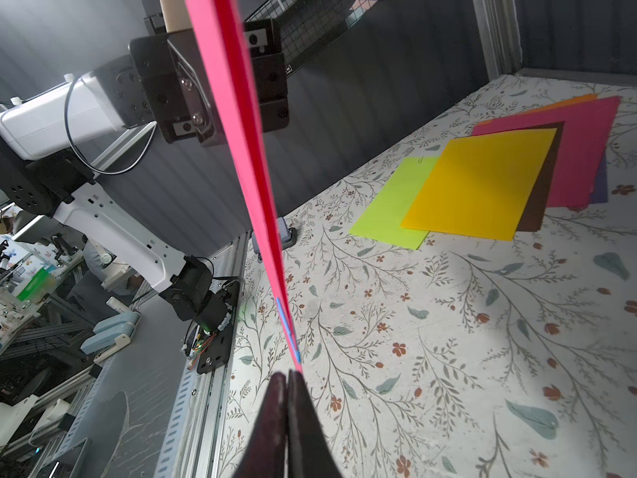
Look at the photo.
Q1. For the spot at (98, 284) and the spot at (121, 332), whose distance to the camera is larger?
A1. the spot at (98, 284)

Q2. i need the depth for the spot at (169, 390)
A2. ~48.7 cm

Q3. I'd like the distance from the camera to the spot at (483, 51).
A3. ~63.9 cm

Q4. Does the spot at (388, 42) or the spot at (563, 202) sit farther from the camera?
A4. the spot at (388, 42)

